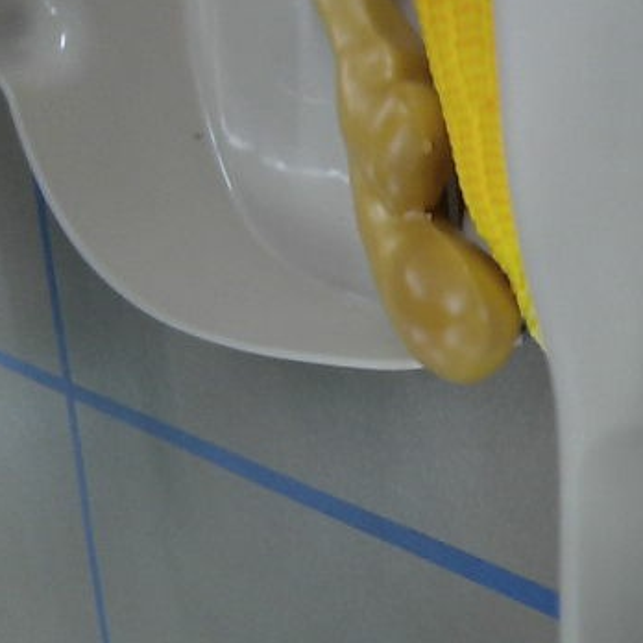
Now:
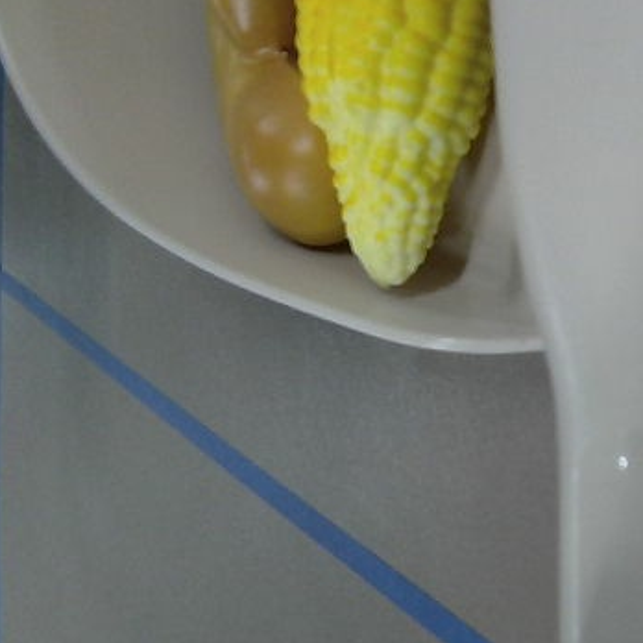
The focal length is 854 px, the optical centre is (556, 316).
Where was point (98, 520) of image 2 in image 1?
[193, 572]
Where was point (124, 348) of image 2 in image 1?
[190, 424]
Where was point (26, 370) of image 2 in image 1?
[108, 463]
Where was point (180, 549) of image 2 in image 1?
[266, 577]
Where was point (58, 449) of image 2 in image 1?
[147, 523]
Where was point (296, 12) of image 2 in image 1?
moved
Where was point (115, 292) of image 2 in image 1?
[175, 381]
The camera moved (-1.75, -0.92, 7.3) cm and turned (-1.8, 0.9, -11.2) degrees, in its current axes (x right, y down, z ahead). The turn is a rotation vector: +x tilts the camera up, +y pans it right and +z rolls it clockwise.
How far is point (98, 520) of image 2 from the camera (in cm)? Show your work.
Match in image 1: (193, 572)
Lens distortion: small
With the camera's turn undone = (193, 572) rotated by (1.8, -0.9, 11.2) degrees = (140, 469)
Shift in y = 469 - 520 = -51 px
Pixels from centre = 469 - 316 = 153 px
Depth = (focal length * move down - pixels from centre * move ahead) / shift = (854 * (-0.92) - 153 * 7.3) / (-51) = (-785.68 - 1116.9) / (-51) = -1902.58 / (-51) = 37.3 cm
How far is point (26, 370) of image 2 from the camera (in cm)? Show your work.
Match in image 1: (108, 463)
Lens distortion: small
With the camera's turn undone = (108, 463) rotated by (1.8, -0.9, 11.2) degrees = (75, 345)
Shift in x = 75 - 26 = 49 px
Pixels from centre = 75 - 556 = -481 px
Depth = (focal length * move right - pixels from centre * move ahead) / shift = (854 * (-1.75) - (-481) * 7.3) / 49 = (-1494.5 - (-3511.3)) / 49 = 2016.8 / 49 = 41.2 cm
